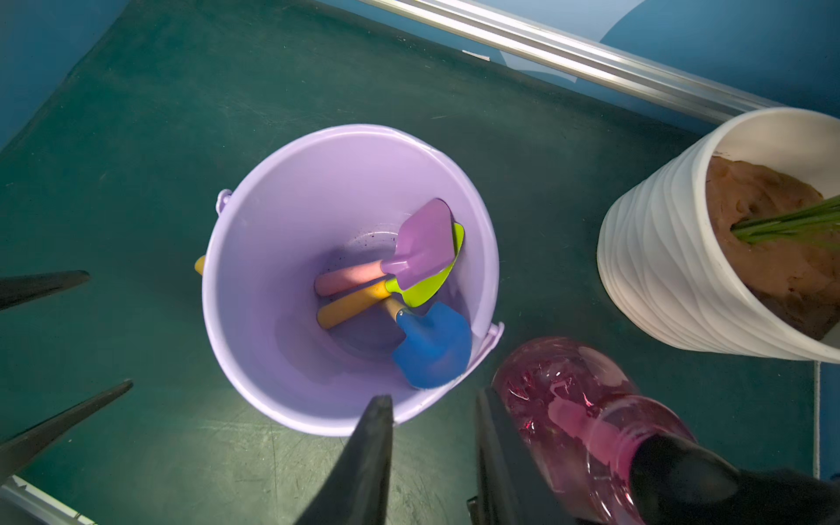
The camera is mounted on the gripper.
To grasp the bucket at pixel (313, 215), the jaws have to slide left.
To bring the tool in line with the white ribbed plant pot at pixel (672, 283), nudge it right.
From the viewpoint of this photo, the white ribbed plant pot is 268 millimeters away.
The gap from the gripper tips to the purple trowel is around 185 millimeters.
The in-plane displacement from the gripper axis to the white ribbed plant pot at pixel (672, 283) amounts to 227 millimeters to the right and 60 millimeters down.
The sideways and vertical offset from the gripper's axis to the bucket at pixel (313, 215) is 113 millimeters to the left and 21 millimeters down.
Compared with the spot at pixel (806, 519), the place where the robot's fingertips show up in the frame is higher.
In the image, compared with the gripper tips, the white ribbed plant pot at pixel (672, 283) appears higher.
